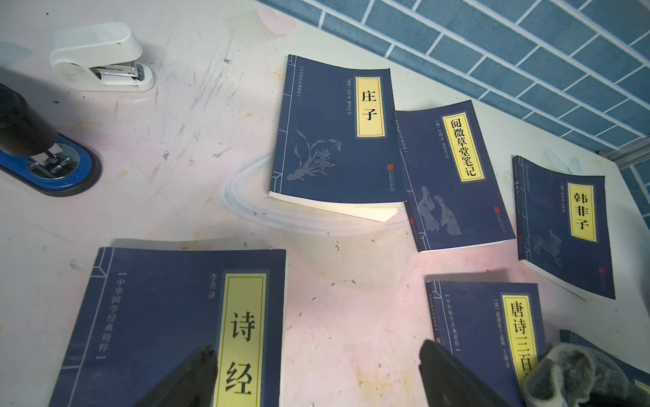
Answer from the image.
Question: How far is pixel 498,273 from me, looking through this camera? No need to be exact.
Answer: approximately 28 centimeters

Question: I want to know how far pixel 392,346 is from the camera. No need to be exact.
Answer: approximately 21 centimeters

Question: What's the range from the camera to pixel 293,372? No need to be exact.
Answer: approximately 17 centimeters

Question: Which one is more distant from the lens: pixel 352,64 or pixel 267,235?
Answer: pixel 352,64

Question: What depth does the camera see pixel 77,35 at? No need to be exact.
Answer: approximately 17 centimeters

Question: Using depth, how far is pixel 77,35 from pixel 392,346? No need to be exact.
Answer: approximately 35 centimeters

